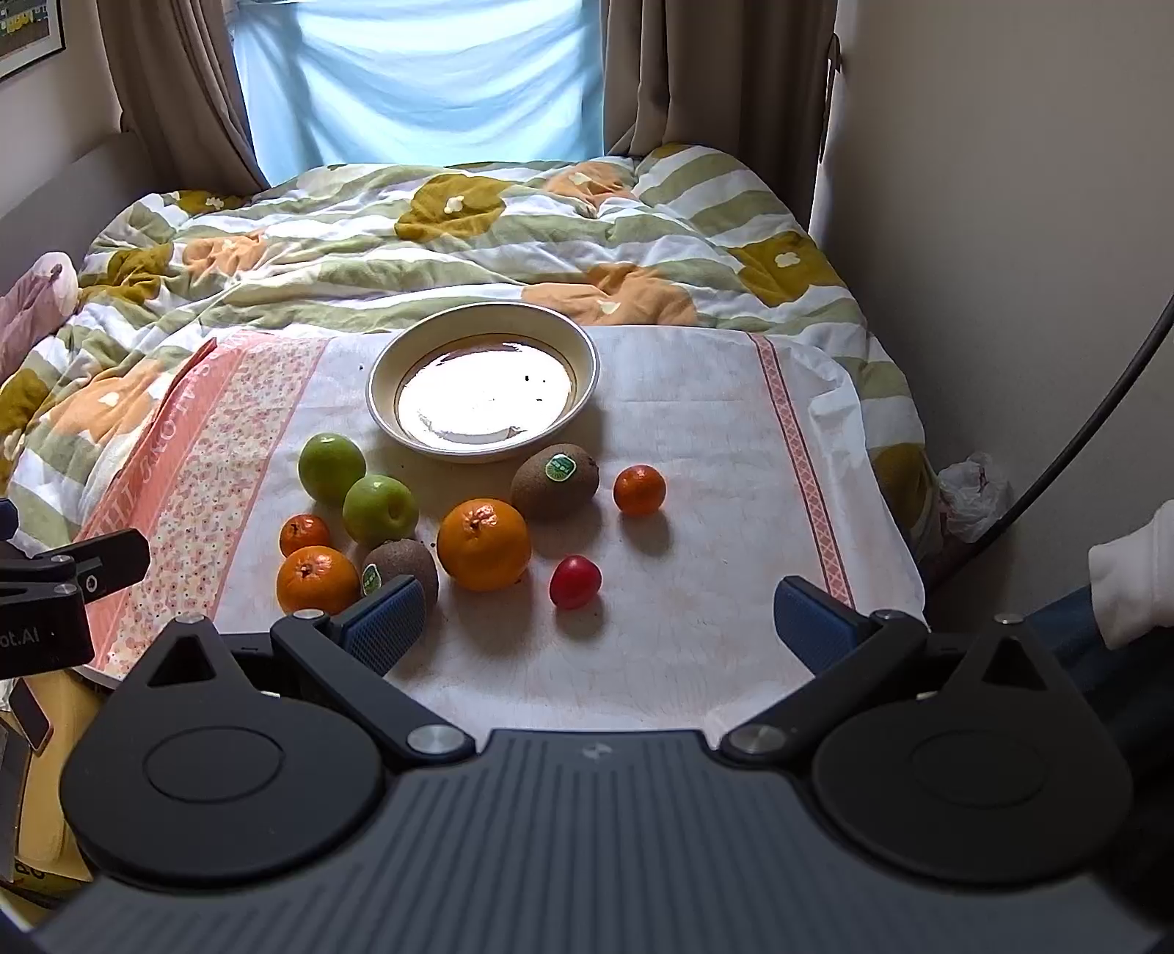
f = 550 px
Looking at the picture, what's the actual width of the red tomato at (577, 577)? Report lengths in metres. Roughly 0.036m.
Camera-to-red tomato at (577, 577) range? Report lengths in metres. Roughly 0.336m.
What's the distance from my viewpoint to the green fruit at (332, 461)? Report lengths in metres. Roughly 0.372m.
